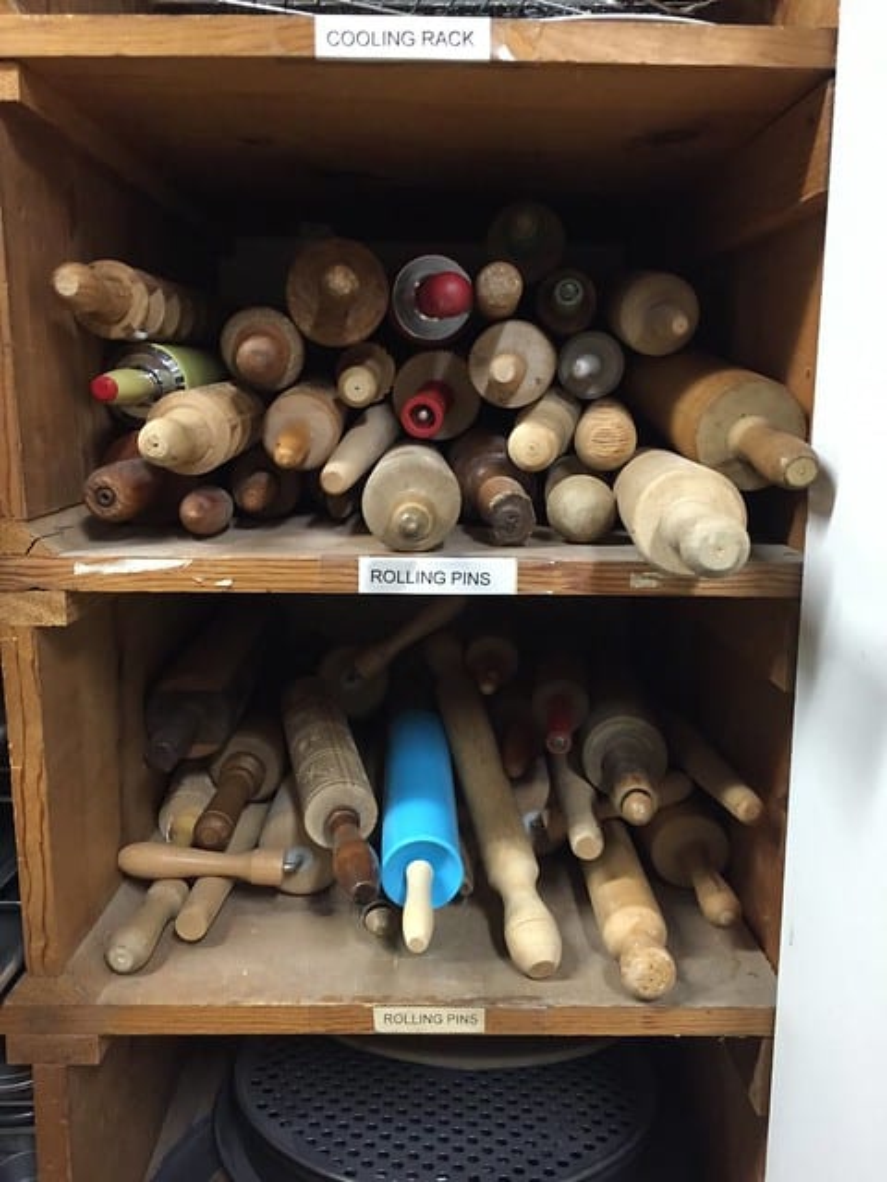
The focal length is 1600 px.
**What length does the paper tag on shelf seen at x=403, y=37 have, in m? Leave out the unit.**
0.104

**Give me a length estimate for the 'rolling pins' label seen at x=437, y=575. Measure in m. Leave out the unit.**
0.100

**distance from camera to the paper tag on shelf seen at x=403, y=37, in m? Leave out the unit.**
0.952

